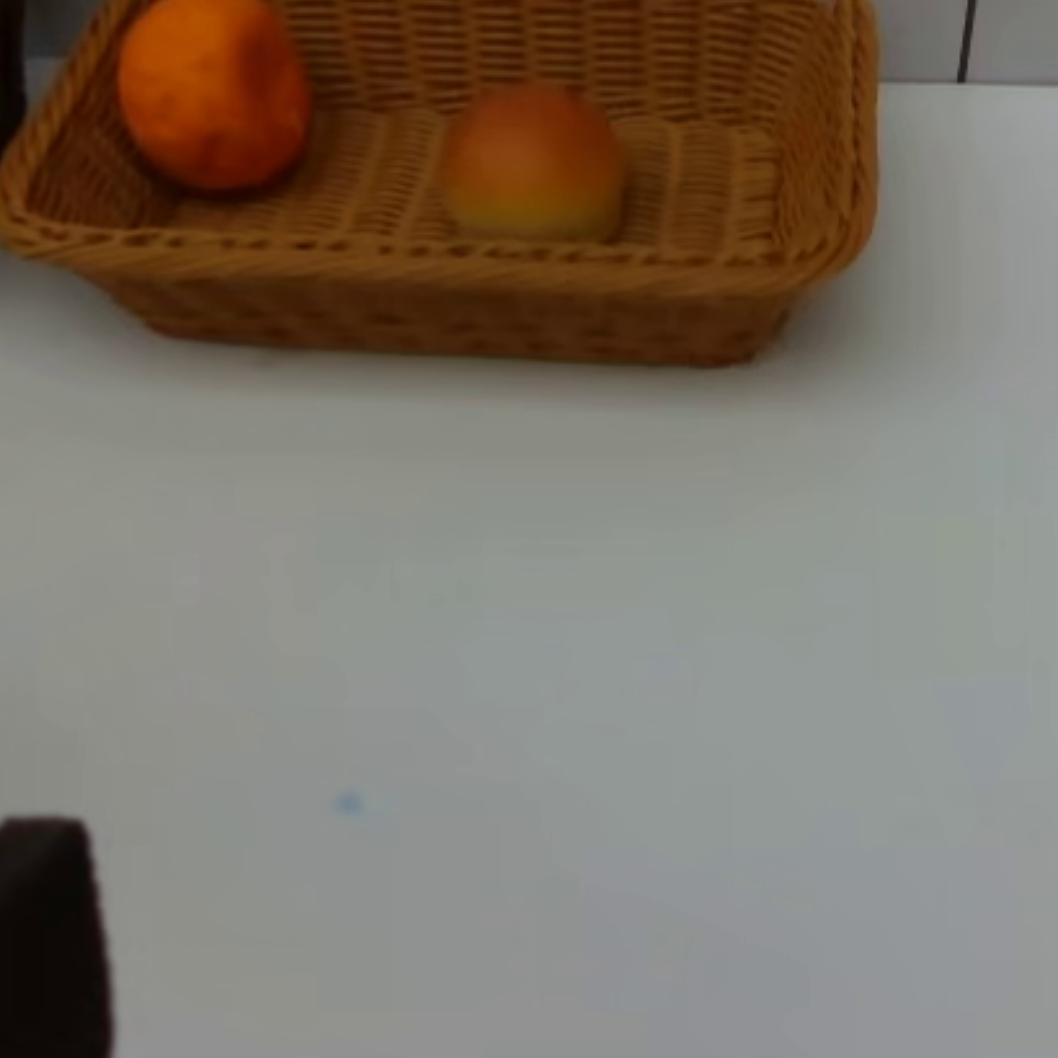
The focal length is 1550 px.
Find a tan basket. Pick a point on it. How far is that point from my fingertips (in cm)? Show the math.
Where the fingertips would meet: at (703, 886), depth ≈ 12.0 cm
Tan basket: at (803, 117), depth ≈ 59.3 cm
Forward = object depth − fingertip depth = 59.3 − 12.0 = 47.3 cm
Right of the fingertips ≈ 5.7 cm
Down from the fingertips ≈ -17.1 cm
Straight-line distance = √(forward² + right² + down²) = √(47.3² + 5.7² + (-17.1)²) = 50.6 cm
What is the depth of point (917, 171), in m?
0.620
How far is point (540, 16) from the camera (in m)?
0.610
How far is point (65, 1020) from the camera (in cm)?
11.2
